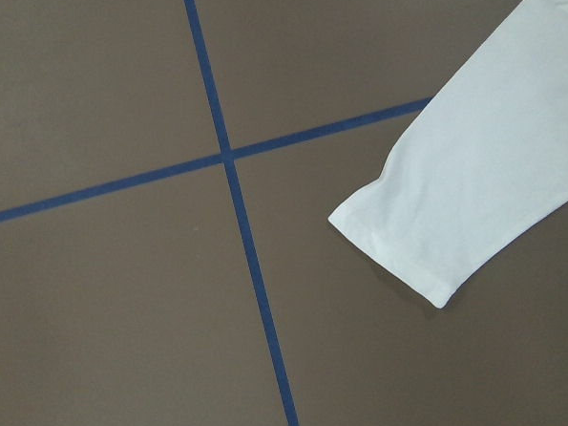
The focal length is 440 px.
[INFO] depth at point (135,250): 16.8 inches
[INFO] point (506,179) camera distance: 16.2 inches
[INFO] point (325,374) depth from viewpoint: 16.2 inches
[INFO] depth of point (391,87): 16.6 inches
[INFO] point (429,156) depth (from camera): 16.3 inches
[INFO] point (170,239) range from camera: 16.7 inches
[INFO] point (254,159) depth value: 16.7 inches
